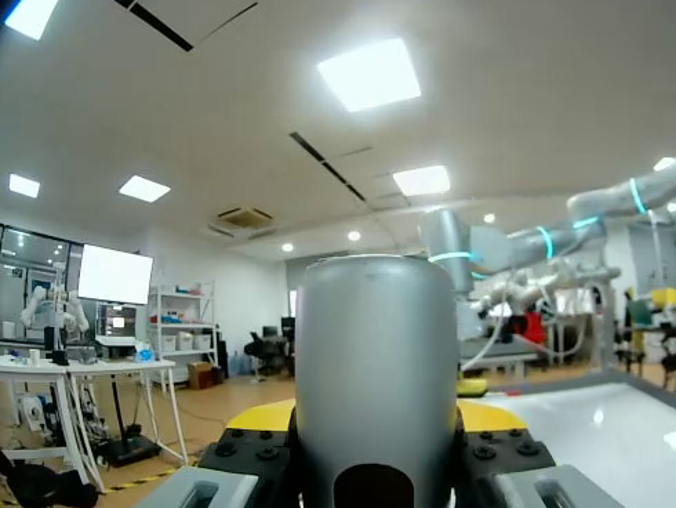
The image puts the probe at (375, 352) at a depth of 0.2ft.
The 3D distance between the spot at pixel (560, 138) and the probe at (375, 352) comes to 10.8ft.
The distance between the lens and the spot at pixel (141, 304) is 6.0ft.
